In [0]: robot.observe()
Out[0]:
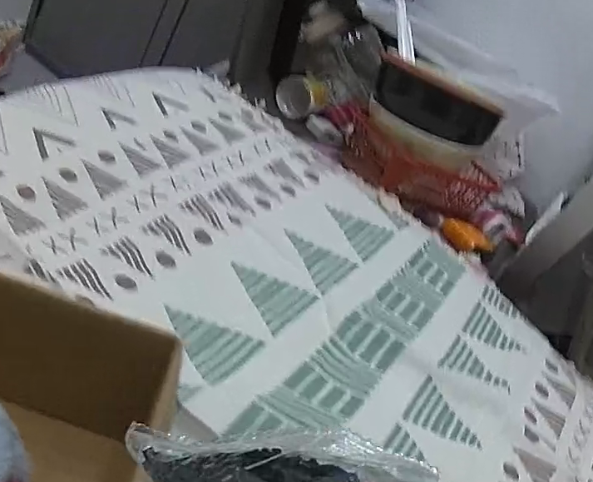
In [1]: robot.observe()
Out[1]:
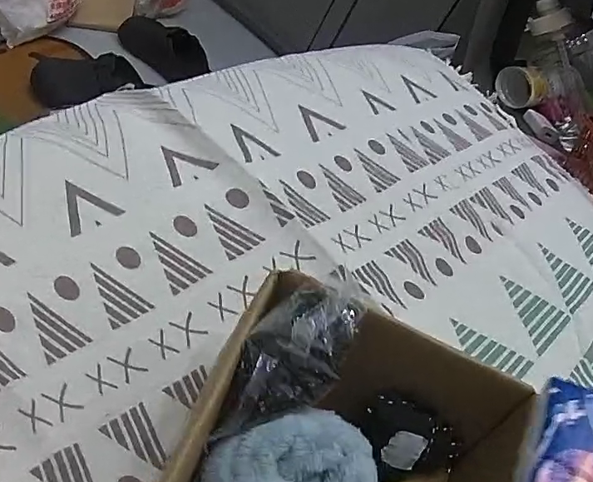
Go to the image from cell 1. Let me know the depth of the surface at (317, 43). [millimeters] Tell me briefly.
The depth at the surface at (317, 43) is 1487 millimeters.
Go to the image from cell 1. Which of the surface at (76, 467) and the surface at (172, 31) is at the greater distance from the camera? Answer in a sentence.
Of the pair the surface at (76, 467) and the surface at (172, 31), the one farther out is the surface at (172, 31).
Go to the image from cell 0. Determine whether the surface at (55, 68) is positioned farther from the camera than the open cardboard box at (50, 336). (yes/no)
Yes
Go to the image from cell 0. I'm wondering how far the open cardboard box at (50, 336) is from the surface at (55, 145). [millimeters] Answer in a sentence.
The surface at (55, 145) and the open cardboard box at (50, 336) are 295 millimeters apart.
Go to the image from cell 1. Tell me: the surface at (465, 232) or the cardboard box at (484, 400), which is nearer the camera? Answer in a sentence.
Between the surface at (465, 232) and the cardboard box at (484, 400), the one more in the foreground is the cardboard box at (484, 400).
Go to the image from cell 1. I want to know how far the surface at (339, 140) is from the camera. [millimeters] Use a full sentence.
The distance from the camera to the surface at (339, 140) comes out to 549 millimeters.
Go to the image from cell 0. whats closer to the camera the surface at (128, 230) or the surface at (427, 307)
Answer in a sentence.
Weighing the surface at (128, 230) against the surface at (427, 307) for camera distance, the nearer is the surface at (128, 230).
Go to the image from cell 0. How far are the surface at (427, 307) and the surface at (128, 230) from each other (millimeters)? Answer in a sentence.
The surface at (427, 307) and the surface at (128, 230) are 291 millimeters apart.
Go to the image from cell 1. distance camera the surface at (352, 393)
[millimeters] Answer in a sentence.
Measured from the camera, the surface at (352, 393) is 340 millimeters away.
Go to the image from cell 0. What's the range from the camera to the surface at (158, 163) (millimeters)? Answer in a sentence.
From the lens, the surface at (158, 163) is about 575 millimeters away.
